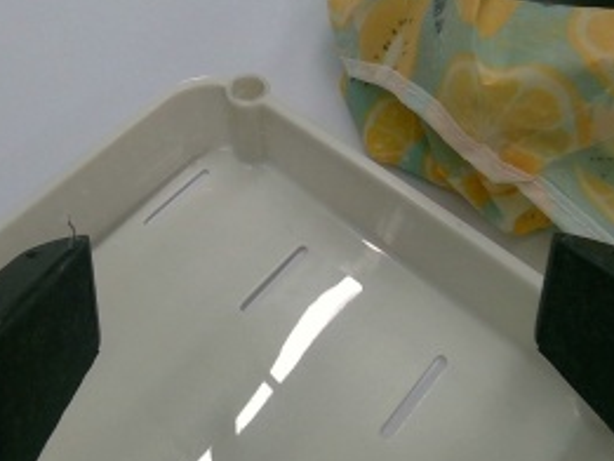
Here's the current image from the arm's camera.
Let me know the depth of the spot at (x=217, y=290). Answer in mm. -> 188 mm
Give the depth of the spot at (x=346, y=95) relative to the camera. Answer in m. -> 0.23 m
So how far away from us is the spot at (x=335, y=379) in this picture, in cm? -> 17 cm
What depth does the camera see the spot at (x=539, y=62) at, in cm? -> 14 cm
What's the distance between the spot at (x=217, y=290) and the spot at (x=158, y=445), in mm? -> 56 mm
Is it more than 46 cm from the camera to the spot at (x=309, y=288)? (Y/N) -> N
